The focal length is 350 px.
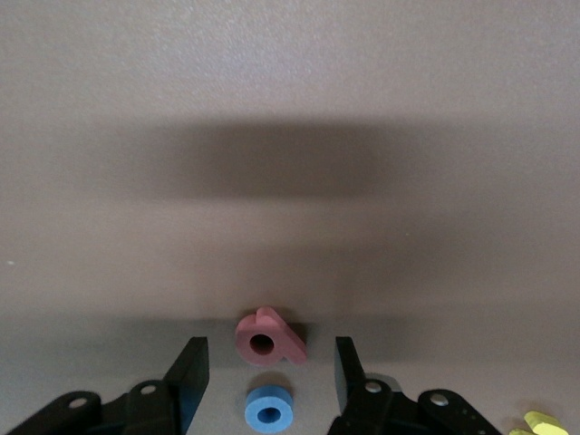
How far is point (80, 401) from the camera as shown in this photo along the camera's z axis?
0.343 ft

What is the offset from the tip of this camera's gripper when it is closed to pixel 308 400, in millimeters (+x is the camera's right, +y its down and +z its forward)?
(18, 29, 15)

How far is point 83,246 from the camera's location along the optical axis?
0.146m

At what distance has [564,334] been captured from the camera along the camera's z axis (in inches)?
6.72

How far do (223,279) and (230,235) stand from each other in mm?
21

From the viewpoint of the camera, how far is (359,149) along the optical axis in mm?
136

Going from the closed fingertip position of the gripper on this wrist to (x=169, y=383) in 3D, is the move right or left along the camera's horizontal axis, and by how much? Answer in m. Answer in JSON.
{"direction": "left", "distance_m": 0.032}

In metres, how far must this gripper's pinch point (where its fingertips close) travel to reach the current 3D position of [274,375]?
0.017

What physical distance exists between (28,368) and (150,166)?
4.72 inches

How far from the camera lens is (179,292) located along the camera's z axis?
0.155 m

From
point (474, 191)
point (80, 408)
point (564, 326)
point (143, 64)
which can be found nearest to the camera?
point (80, 408)

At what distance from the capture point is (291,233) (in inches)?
5.78

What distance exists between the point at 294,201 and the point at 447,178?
62 millimetres

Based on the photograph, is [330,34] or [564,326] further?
[564,326]

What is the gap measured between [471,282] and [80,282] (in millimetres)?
174

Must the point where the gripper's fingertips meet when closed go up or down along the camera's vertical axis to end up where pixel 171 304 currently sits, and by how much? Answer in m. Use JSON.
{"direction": "up", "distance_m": 0.025}

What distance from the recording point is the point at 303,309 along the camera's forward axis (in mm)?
160

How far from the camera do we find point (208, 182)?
13.8 cm

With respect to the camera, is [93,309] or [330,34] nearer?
[330,34]

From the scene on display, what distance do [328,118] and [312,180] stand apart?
25 mm

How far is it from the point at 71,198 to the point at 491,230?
17.4cm

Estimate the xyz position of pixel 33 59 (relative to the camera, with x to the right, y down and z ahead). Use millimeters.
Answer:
(-90, -56, 121)

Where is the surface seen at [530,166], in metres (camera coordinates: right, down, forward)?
(0.096, -0.022, 0.140)

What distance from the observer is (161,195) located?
139mm

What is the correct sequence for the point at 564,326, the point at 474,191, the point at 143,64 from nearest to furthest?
the point at 143,64 → the point at 474,191 → the point at 564,326

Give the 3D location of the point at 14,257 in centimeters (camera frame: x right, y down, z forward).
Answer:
(-11.7, 1.5, 14.6)
